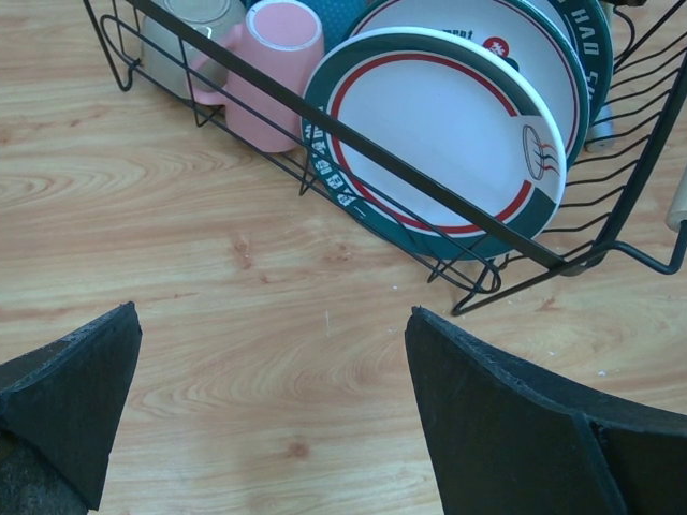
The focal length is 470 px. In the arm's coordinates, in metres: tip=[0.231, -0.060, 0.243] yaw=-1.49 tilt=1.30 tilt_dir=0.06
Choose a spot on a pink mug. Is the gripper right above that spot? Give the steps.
Pink mug: pixel (276, 42)
Where the gripper would land: (252, 404)
Error right in the picture ≈ 0.008 m
Error up in the picture ≈ 0.237 m
Picture right, in the arm's axes = (cos(yaw), sin(yaw)) = (cos(-1.49), sin(-1.49)) = (0.081, -0.997)
Picture up, in the arm's axes = (-sin(yaw), cos(yaw)) = (0.997, 0.081)
Move = error right × picture right + error up × picture up = 0.008 × (0.081, -0.997) + 0.237 × (0.997, 0.081) = (0.237, 0.011) m
Target = tip + move = (0.231, -0.060) + (0.237, 0.011) = (0.468, -0.049) m
Distance to move = √(0.237² + 0.011²) = 0.237 m
Lined up (within 0.02 m)? 0.237 ≥ 0.02, so no
